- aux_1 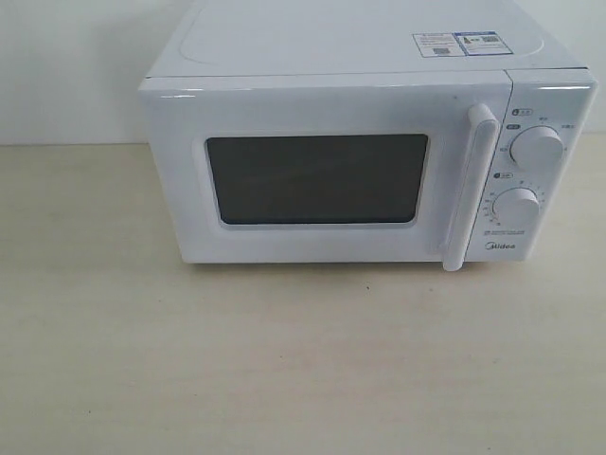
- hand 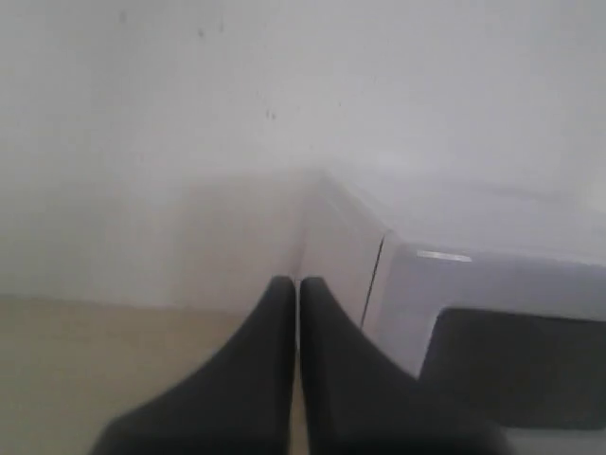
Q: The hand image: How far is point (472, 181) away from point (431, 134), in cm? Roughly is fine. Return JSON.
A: {"estimate_cm": 10}
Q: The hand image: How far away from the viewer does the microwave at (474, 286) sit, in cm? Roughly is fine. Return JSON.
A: {"estimate_cm": 38}
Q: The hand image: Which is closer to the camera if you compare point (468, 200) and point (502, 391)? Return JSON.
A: {"estimate": "point (502, 391)"}
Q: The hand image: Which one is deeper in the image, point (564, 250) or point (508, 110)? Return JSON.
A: {"estimate": "point (508, 110)"}
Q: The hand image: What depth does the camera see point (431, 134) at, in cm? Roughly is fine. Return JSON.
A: {"estimate_cm": 67}
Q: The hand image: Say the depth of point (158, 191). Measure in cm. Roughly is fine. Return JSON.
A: {"estimate_cm": 62}
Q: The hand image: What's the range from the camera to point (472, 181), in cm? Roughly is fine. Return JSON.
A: {"estimate_cm": 70}
